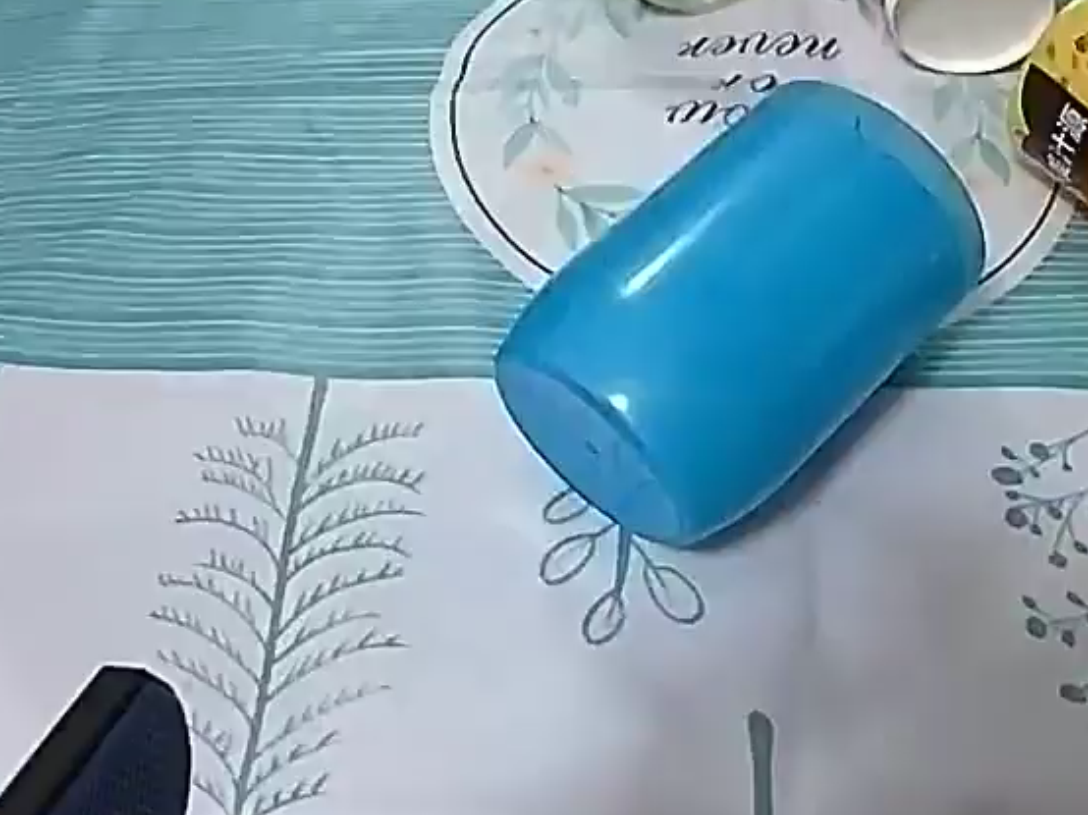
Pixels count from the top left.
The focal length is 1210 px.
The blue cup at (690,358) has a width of 6.5 cm.
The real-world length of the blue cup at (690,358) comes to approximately 11.2 cm.
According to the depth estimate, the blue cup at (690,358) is 24.2 cm from the camera.
